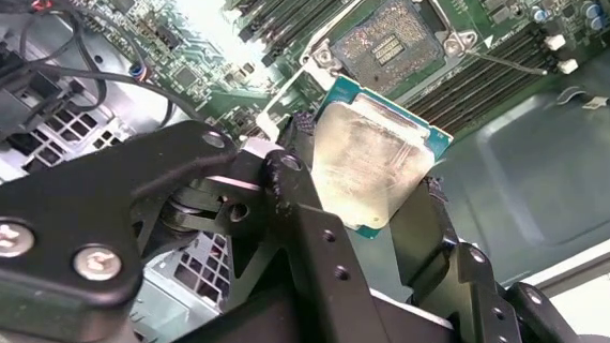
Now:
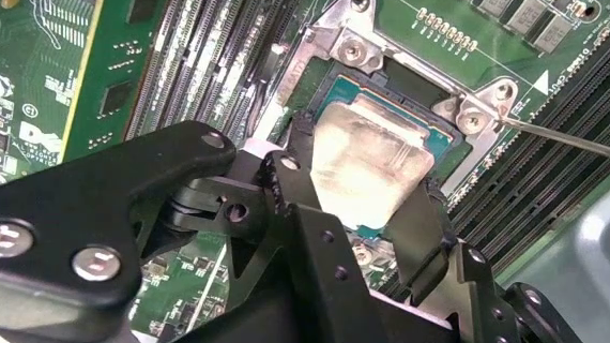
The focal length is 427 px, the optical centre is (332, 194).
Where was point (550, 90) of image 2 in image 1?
[491, 46]
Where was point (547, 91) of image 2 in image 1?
[489, 46]
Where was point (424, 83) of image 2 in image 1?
[436, 17]
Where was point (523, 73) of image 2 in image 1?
[482, 31]
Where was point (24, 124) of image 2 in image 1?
out of view
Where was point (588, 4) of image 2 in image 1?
[519, 9]
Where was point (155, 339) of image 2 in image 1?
hidden
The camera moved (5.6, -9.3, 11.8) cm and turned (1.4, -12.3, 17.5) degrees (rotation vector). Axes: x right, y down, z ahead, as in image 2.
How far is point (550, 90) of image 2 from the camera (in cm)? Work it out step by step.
Same point in image 1: (491, 46)
Lens distortion: small
Corrected for the turn = (491, 46) rotated by (-1.4, 12.3, -17.5) degrees = (544, -15)
Disparity in y = -15 − 90 = -105 px
Pixels from centre = -15 − 194 = -209 px
Depth = (focal length × move down − pixels from centre × move ahead) / disparity = (427 × (-9.3) − (-209) × 11.8) / (-105) = (-3971.1 − (-2466.2)) / (-105) = -1504.9 / (-105) = 14.3 cm
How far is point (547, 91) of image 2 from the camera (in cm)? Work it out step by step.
Same point in image 1: (489, 46)
Lens distortion: small
Corrected for the turn = (489, 46) rotated by (-1.4, 12.3, -17.5) degrees = (542, -15)
Disparity in y = -15 − 91 = -106 px
Pixels from centre = -15 − 194 = -209 px
Depth = (focal length × move down − pixels from centre × move ahead) / disparity = (427 × (-9.3) − (-209) × 11.8) / (-106) = (-3971.1 − (-2466.2)) / (-106) = -1504.9 / (-106) = 14.2 cm
